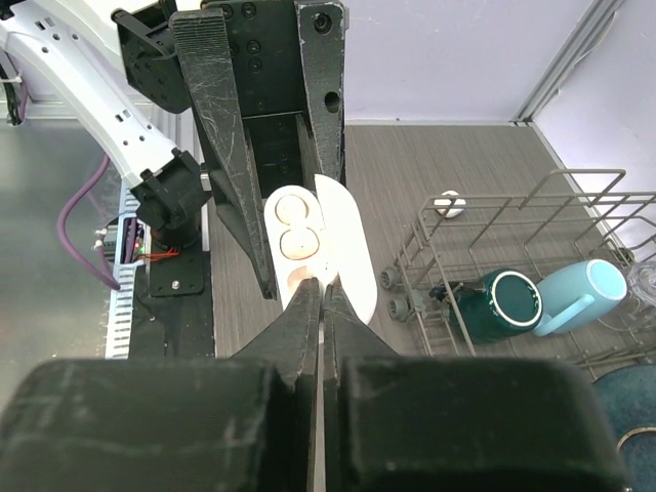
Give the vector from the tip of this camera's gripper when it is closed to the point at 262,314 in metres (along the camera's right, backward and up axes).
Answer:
(-0.087, -0.394, -0.075)

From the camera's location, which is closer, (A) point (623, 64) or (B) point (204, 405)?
(B) point (204, 405)

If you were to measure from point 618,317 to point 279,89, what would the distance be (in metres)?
0.66

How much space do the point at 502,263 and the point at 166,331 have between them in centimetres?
52.0

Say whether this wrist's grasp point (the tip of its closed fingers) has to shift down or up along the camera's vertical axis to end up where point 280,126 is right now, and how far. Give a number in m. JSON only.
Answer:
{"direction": "up", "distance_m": 0.079}

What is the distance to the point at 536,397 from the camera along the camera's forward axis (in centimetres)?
3.2

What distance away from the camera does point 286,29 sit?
0.18 meters

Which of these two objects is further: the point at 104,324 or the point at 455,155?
the point at 455,155

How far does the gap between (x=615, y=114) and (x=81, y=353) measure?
95.5 centimetres

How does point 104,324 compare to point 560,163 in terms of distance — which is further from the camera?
point 560,163

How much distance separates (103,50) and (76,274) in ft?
1.07

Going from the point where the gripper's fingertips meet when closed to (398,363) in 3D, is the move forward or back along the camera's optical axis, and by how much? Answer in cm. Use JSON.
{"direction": "back", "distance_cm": 11.5}

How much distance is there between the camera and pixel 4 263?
0.52 metres

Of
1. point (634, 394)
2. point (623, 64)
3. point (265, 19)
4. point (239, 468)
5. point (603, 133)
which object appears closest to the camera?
point (239, 468)

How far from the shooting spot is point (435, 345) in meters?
0.56

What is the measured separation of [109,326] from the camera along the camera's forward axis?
1.635 feet

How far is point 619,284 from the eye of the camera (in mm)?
503

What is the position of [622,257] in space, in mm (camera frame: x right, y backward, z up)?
(515, -697, -22)

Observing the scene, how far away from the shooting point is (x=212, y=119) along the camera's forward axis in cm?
17.0

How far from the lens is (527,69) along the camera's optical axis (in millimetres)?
834

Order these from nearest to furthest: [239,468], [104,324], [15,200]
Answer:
[239,468] < [104,324] < [15,200]

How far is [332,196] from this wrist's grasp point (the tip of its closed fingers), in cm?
4.0

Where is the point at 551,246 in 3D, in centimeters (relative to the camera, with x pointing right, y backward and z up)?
(38.9, -69.6, -0.2)

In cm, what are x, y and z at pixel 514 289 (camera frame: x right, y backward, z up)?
(22.5, -48.7, -5.4)

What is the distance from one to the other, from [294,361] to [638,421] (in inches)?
19.13

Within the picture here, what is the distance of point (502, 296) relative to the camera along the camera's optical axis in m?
0.48

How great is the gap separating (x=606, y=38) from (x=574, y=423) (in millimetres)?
974
